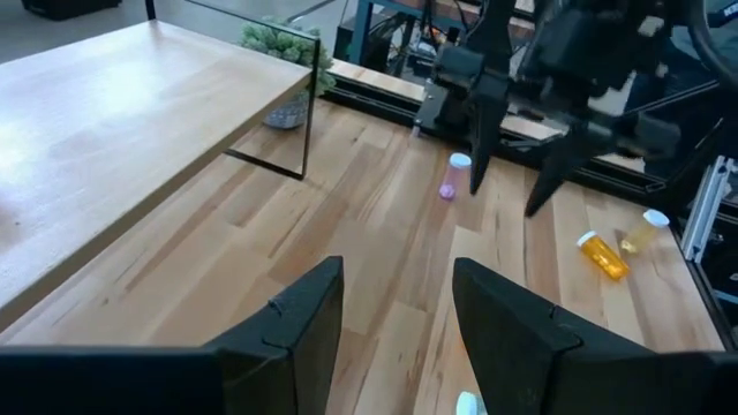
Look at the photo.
To bring the tool in line with the yellow bottle located at (593, 247), nudge it right.
With the gripper as reference, the pink bottle located at (459, 161) sits to the right.
To be level with the pink bottle located at (459, 161), the gripper must still advance 37.6 cm.
